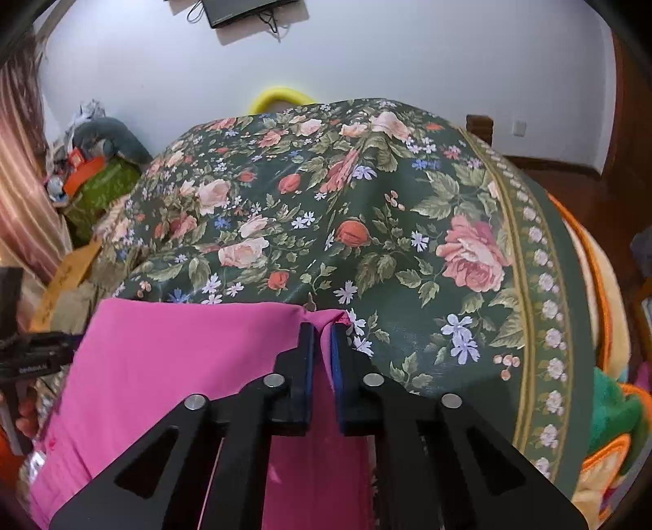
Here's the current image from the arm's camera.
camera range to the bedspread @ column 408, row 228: 17.2 cm
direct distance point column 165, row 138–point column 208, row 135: 106.3 cm
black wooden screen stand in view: no
